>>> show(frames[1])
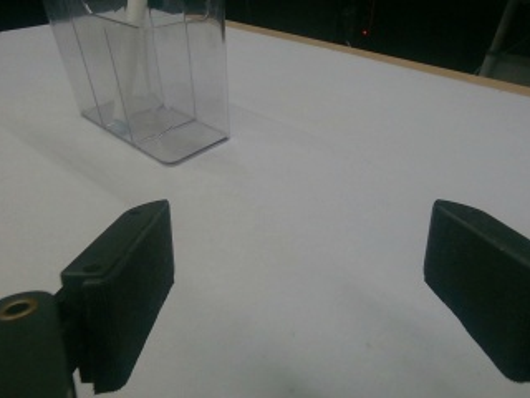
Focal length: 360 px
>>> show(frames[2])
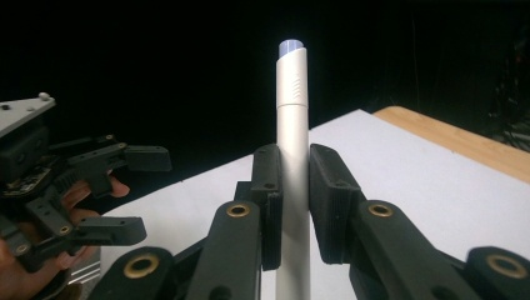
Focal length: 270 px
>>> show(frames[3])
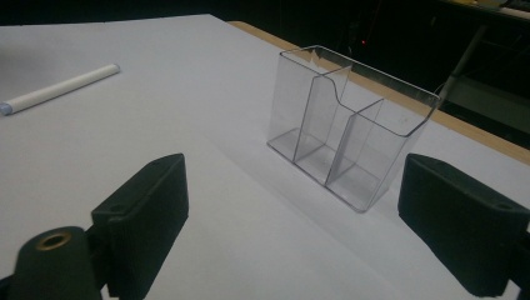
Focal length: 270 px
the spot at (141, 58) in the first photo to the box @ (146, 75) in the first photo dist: 1 centimeter
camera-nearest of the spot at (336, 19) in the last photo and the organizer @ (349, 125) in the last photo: the organizer @ (349, 125) in the last photo
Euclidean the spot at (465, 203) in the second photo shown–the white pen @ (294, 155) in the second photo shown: 35 centimeters
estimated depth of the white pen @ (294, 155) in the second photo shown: 9 centimeters
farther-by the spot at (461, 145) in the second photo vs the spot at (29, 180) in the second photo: 25 centimeters
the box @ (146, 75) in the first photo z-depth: 21 centimeters
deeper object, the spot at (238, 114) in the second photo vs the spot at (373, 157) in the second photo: the spot at (238, 114) in the second photo
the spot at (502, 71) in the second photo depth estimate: 136 centimeters
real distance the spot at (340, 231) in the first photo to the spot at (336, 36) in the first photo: 194 centimeters
